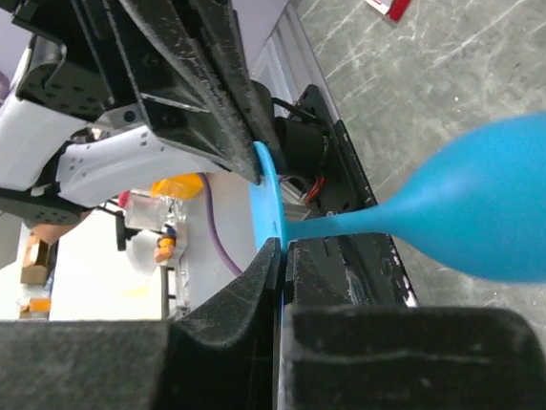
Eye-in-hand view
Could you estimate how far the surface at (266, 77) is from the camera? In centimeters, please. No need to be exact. 66
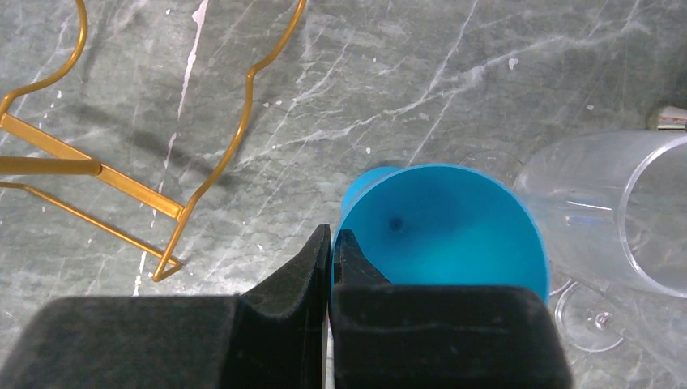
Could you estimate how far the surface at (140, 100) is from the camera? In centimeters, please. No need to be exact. 29
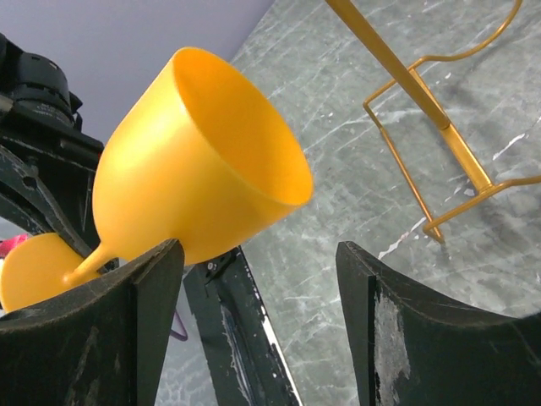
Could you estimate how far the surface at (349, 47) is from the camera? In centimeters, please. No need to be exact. 48
